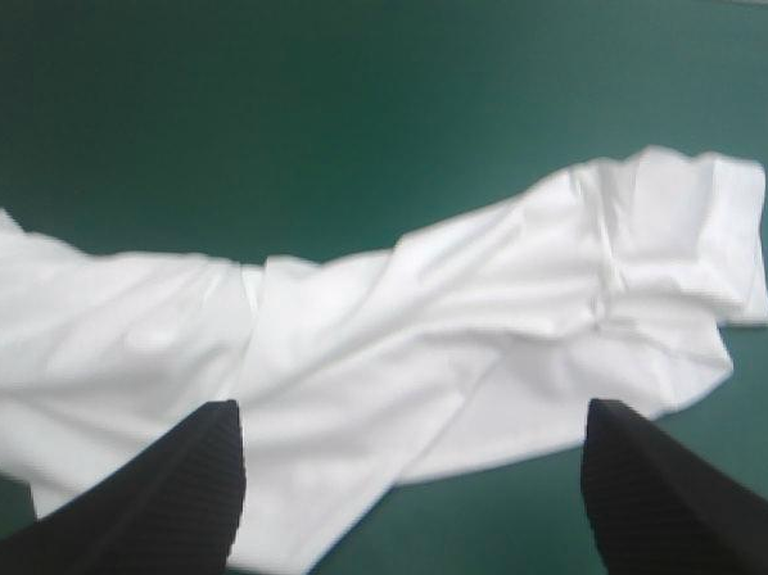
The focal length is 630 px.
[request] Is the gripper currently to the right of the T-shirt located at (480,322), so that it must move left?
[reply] no
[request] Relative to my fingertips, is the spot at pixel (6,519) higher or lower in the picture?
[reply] lower
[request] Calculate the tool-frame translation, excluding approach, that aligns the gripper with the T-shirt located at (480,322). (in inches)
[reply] right: 1.6 inches, then down: 2.7 inches
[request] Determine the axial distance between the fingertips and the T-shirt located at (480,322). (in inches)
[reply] ~8.2 inches
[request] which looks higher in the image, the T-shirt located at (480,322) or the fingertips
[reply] the T-shirt located at (480,322)
